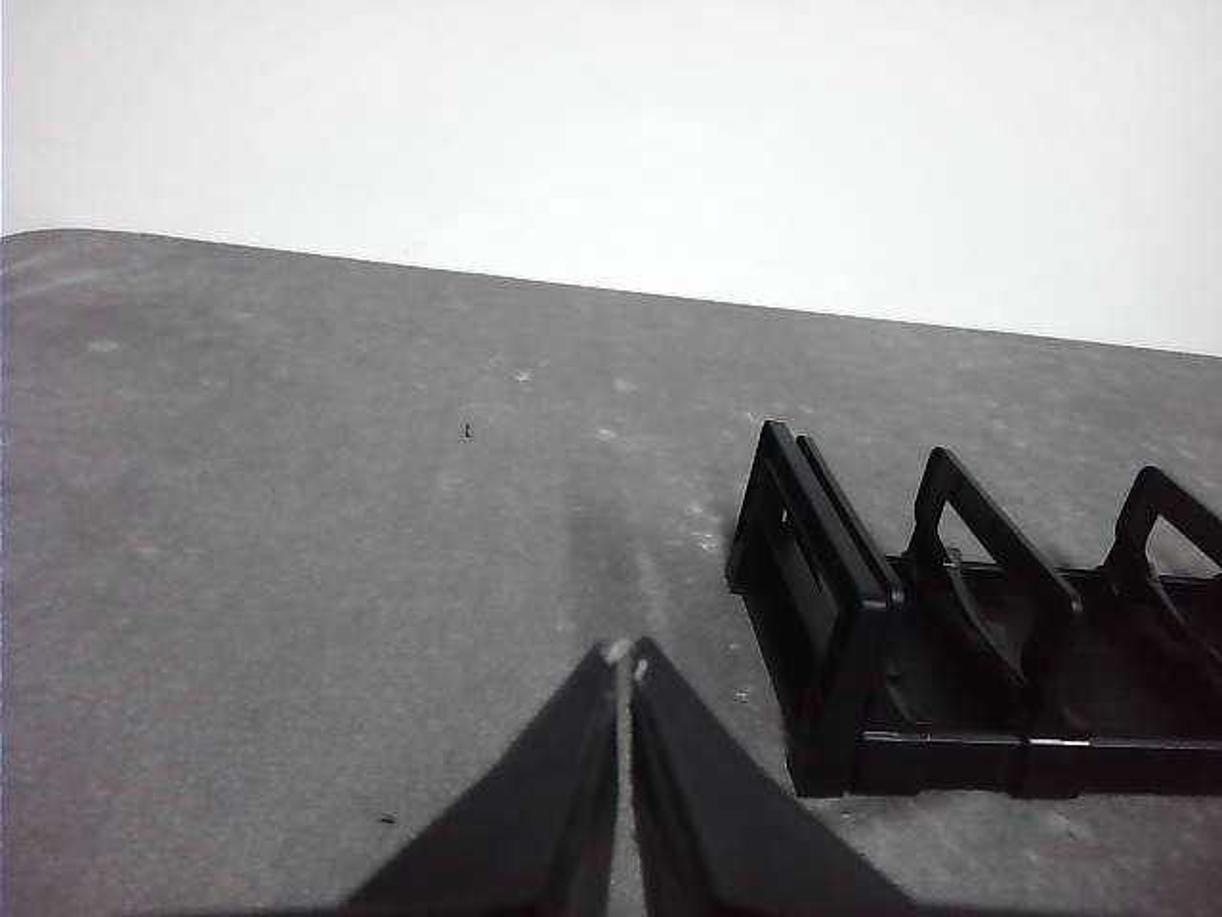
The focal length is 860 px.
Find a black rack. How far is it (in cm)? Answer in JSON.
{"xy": [927, 667], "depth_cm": 34.0}
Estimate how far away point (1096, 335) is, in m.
0.760
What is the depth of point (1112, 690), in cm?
34.1
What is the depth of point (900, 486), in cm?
48.3
